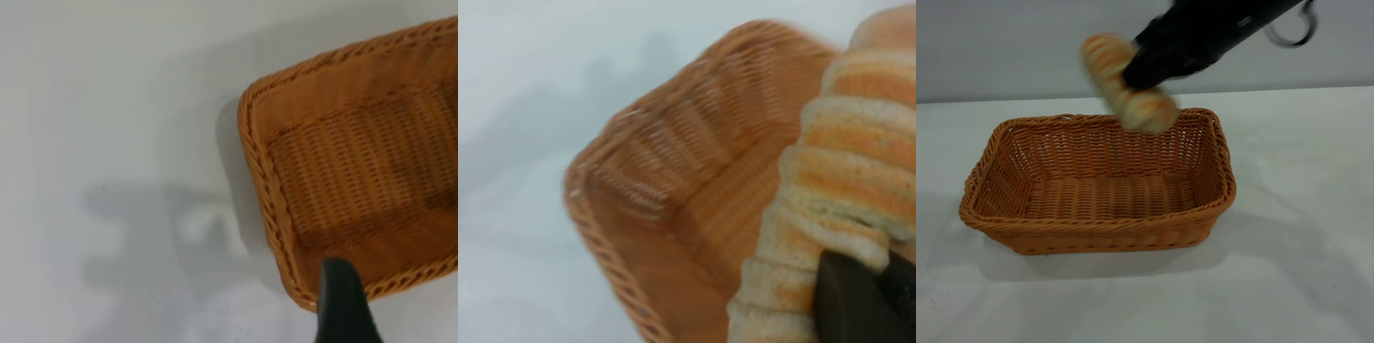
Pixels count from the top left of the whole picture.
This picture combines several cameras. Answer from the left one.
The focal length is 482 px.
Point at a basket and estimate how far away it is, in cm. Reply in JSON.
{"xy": [366, 162], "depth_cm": 48.4}
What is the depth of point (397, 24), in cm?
52.3
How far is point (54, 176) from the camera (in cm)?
45.8
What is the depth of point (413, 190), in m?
0.48
